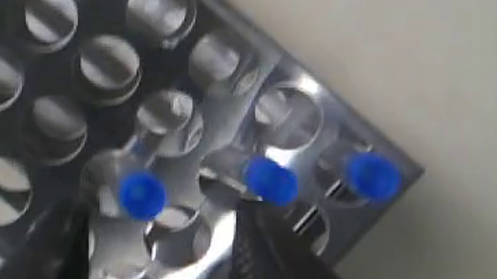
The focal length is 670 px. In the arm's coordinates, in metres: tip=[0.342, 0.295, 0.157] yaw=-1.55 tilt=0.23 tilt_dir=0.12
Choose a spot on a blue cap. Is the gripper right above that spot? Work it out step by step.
Blue cap: at (271, 182)
Where the gripper would land: (164, 136)
Gap right in the image ≈ 0.031 m
Gap up in the image ≈ -0.008 m
Image right, in the arm's axes = (cos(yaw), sin(yaw)) = (cos(-1.55), sin(-1.55)) = (0.021, -1.000)
Image up, in the arm's axes = (-sin(yaw), cos(yaw)) = (1.000, 0.021)
Move = gap right × image right + gap up × image up = 0.031 × (0.021, -1.000) + (-0.008) × (1.000, 0.021) = (-0.007, -0.031) m
Goal = tip + move = (0.342, 0.295) + (-0.007, -0.031) = (0.335, 0.264) m
Length of the move = √((-0.007)² + (-0.031)²) = 0.032 m
Lined up (within 0.02 m)? 0.032 ≥ 0.02, so no
